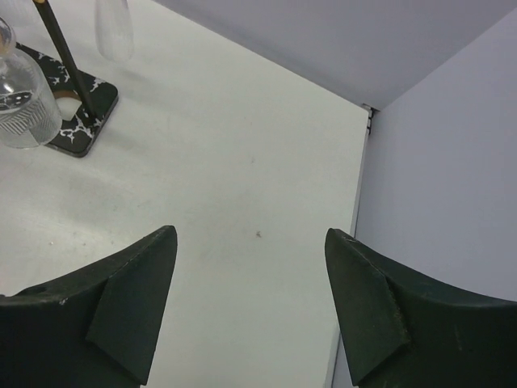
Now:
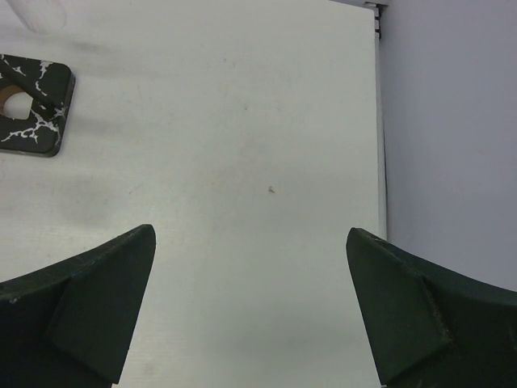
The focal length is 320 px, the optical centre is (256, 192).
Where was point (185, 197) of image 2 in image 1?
[184, 222]
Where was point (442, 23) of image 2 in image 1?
[418, 138]
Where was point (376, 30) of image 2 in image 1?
[368, 127]
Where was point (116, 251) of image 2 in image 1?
on the gripper
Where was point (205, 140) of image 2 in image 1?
[213, 178]
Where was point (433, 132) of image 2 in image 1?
[398, 219]
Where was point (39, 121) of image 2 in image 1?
[79, 125]
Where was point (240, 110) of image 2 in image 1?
[247, 161]
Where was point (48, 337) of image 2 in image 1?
on the gripper
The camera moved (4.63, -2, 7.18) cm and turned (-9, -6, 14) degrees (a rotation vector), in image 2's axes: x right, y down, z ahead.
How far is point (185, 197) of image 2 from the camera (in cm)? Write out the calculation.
Same point in image 1: (184, 222)
Lens distortion: small
With the camera's turn undone = (184, 222) rotated by (9, 6, -14) degrees = (222, 184)
Disparity in x = 222 − 185 = 37 px
Pixels from centre = 222 − 256 = -34 px
Depth = (focal length × move right − pixels from centre × move ahead) ÷ disparity = (320 × 4.63 − (-34) × 7.18) ÷ 37 = (1481.6 − (-244.12)) ÷ 37 = 1725.72 ÷ 37 = 46.6 cm
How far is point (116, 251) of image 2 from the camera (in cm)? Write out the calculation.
Same point in image 1: it moves with the camera, so can't triangulate
Depth ≈ 10.8 cm
